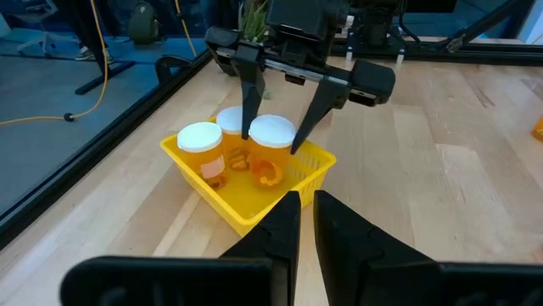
Question: The white cap near (272, 131) width? Tell me briefly.
Answer: 0.045 m or so.

